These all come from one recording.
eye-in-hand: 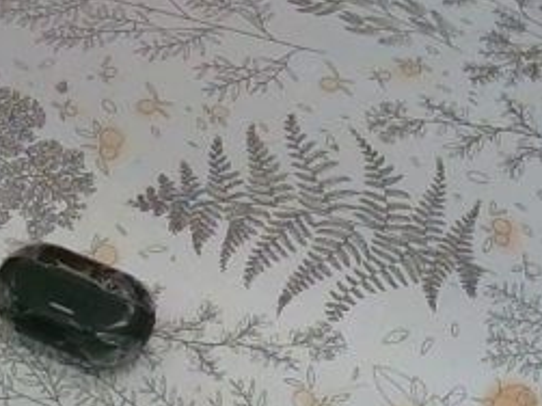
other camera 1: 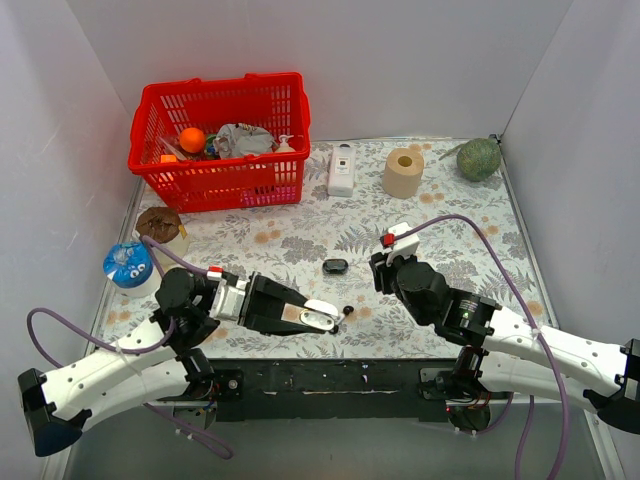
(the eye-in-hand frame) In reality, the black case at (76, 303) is 4 centimetres wide.
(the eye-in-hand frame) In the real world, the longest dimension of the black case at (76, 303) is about 6 centimetres.
